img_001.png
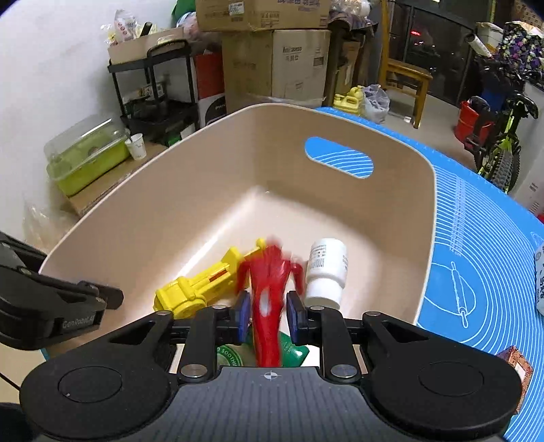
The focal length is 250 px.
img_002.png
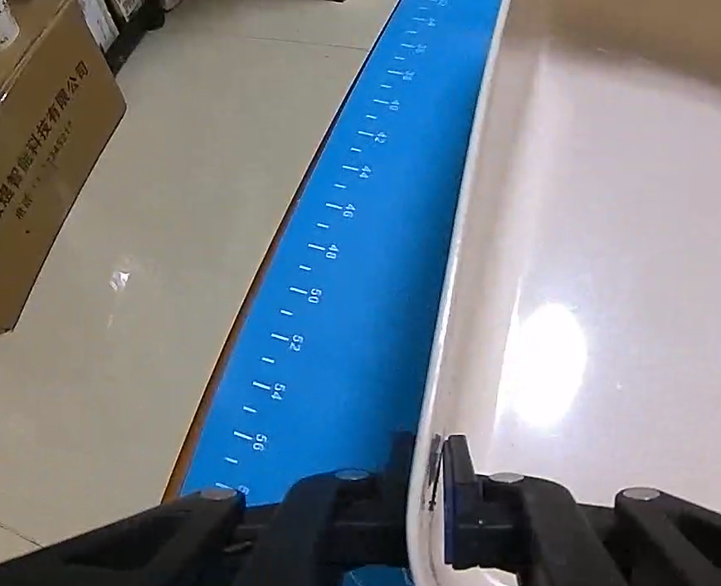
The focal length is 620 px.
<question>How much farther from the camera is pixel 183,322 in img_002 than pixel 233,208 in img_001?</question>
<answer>0.431 m</answer>
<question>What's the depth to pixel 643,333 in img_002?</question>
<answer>about 0.214 m</answer>
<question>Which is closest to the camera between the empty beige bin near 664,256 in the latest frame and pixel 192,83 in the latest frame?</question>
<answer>the empty beige bin near 664,256 in the latest frame</answer>
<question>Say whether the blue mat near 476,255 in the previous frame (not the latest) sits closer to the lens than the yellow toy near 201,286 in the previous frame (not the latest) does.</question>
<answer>nope</answer>
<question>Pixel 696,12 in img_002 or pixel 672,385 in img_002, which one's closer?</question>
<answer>pixel 672,385 in img_002</answer>
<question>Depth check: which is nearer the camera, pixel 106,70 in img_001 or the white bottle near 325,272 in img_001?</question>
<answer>the white bottle near 325,272 in img_001</answer>
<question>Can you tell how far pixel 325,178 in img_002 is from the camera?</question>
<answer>about 0.256 m</answer>
